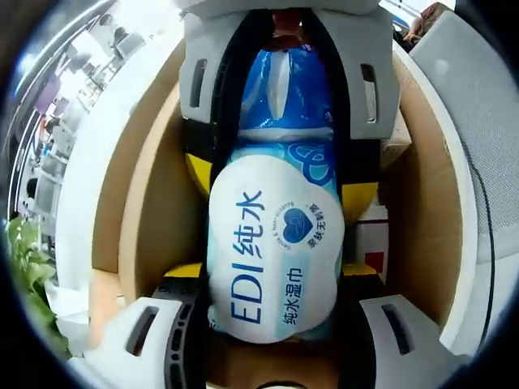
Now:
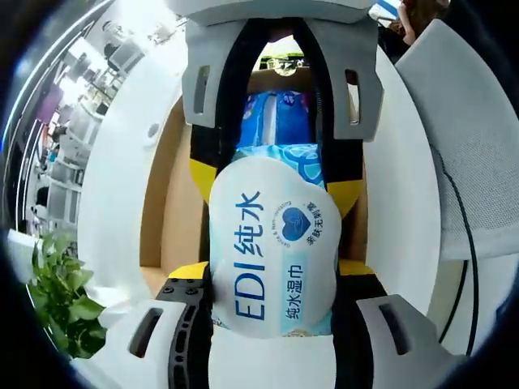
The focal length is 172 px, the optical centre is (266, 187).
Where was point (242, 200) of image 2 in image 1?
moved
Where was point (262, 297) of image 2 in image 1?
moved
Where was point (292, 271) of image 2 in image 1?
moved
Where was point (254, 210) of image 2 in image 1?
moved
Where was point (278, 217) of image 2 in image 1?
moved
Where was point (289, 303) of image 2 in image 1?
moved
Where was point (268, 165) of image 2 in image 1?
moved
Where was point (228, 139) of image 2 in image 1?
on the gripper
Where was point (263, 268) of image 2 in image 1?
moved
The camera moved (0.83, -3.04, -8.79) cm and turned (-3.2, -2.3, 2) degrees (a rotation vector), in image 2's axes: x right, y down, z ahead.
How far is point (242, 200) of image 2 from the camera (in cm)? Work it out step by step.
In image 1: it moved, so can't triangulate
Depth ≈ 9.3 cm
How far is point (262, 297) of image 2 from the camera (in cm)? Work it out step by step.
In image 1: it moved, so can't triangulate
Depth ≈ 7.8 cm
